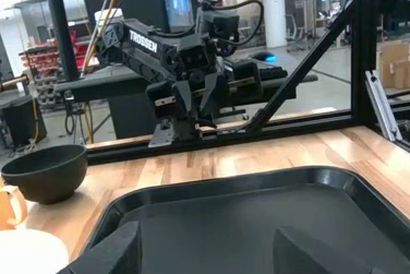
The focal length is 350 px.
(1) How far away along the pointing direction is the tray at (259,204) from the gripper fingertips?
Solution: roughly 379 mm
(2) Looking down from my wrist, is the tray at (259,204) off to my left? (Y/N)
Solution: N
